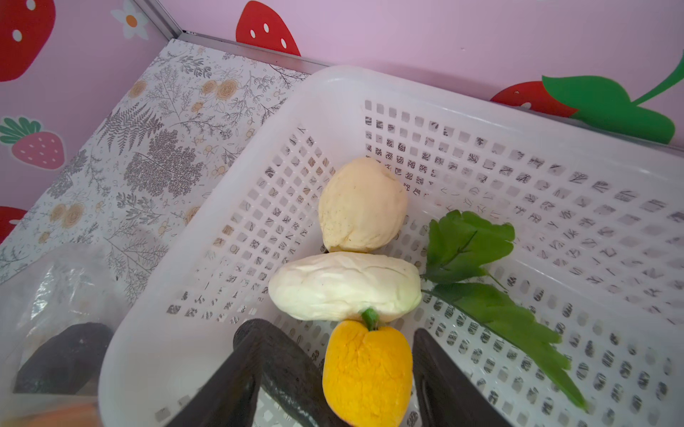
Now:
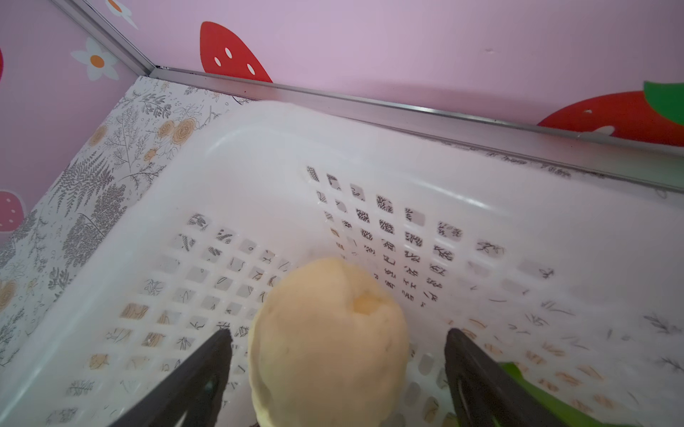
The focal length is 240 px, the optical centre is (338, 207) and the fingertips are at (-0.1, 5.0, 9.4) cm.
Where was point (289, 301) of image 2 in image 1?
[351, 171]
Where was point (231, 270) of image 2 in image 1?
[309, 165]
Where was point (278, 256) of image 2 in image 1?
[330, 164]
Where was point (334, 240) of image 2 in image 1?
[365, 153]
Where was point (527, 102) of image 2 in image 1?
[484, 84]
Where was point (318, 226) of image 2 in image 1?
[357, 145]
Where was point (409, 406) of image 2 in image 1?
[404, 245]
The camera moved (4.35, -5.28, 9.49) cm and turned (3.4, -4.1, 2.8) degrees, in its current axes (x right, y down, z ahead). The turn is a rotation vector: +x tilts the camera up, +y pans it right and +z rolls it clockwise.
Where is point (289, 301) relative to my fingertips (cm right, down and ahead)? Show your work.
In image 1: (351, 171)
Lens distortion: small, but non-square pixels can throw off triangulation
Estimated depth ≈ 9.8 cm
Right of the camera ≈ -2.0 cm
Down from the camera ≈ 3.6 cm
From the fingertips = (right, down, depth) − fingertips = (-2.0, 3.6, 9.8) − (-0.1, 5.0, 9.4) = (-1.9, -1.4, 0.4) cm
Would closing now pinch that exact spot? maybe
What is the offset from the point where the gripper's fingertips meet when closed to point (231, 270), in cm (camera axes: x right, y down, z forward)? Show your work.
In image 1: (309, 165)
Lens distortion: small
Without the rotation = (309, 165) rotated by (-3.4, 4.1, -2.8) degrees = (325, 181)
Disparity in x = 325 − 231 = 94 px
Pixels from centre = 325 − 338 = -13 px
Depth = (focal length × move right − pixels from centre × move ahead) ÷ disparity = (240 × 4.35 − (-13) × 9.49) ÷ 94 = (1044 − (-123.37)) ÷ 94 = 1167.37 ÷ 94 = 12.4 cm
Right of the camera = (x − centre x) × depth ÷ focal length = (231 − 338) × 12.4 ÷ 240 = -5.5 cm
Down from the camera = (y − centre y) × depth ÷ focal length = (270 − 207) × 12.4 ÷ 240 = 3.3 cm
From the fingertips = (right, down, depth) − fingertips = (-5.5, 3.3, 12.4) − (-0.1, 5.0, 9.4) = (-5.4, -1.7, 3.0) cm
Would closing now pinch that exact spot? no
